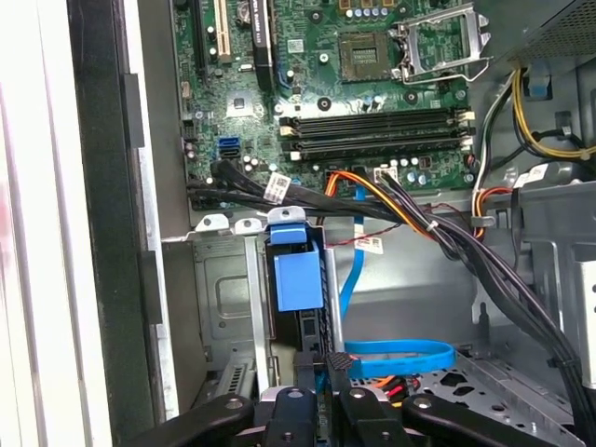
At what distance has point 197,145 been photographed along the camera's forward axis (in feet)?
1.003

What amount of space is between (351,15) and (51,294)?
0.355 metres

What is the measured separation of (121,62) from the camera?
0.509 ft

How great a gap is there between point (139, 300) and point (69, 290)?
0.220 m

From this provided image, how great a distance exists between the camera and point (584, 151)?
274 millimetres

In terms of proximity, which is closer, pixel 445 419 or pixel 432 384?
pixel 445 419

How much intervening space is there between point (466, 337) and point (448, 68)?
0.236 metres

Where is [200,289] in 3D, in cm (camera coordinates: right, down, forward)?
(-8.3, 5.4, 32.2)

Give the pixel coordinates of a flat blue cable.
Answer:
(410, 364)

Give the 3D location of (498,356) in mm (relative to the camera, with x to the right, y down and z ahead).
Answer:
(173, 110, 313)

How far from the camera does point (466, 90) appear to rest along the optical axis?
0.317 m

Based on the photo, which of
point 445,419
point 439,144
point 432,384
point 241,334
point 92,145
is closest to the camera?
point 445,419

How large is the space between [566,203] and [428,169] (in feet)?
0.372

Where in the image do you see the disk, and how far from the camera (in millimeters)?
[295, 278], 171 millimeters

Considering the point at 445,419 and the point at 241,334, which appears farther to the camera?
the point at 241,334

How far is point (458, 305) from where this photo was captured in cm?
33.4

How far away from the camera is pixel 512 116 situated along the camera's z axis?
301 millimetres

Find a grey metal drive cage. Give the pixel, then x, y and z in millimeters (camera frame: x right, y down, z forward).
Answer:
(223,298), at (-63, 62, 323)

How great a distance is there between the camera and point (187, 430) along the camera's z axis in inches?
3.73

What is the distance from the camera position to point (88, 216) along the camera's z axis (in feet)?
0.497
